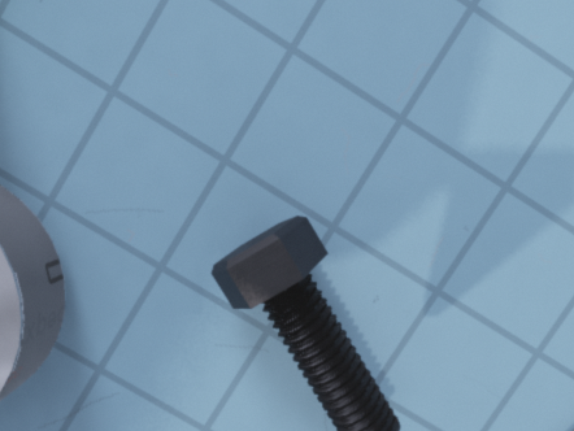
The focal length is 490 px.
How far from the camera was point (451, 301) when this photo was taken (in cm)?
17.4

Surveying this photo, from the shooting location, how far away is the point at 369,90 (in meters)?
0.17

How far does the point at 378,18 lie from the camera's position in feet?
0.54

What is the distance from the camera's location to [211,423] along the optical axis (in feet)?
0.60

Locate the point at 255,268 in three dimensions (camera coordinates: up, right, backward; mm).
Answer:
(-15, -9, -144)

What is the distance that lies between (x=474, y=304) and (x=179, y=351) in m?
0.11

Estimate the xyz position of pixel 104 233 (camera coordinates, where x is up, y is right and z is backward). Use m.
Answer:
(-0.006, -0.064, -0.177)

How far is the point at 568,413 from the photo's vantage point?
0.18m

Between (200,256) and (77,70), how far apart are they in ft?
0.25

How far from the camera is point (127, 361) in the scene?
18.2 centimetres

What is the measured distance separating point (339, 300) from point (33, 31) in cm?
13.8

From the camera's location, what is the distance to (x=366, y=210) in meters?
0.17

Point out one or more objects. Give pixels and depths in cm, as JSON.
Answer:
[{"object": "bolt", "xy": [309, 330], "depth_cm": 15.4}]

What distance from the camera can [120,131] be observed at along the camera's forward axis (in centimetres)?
17.3
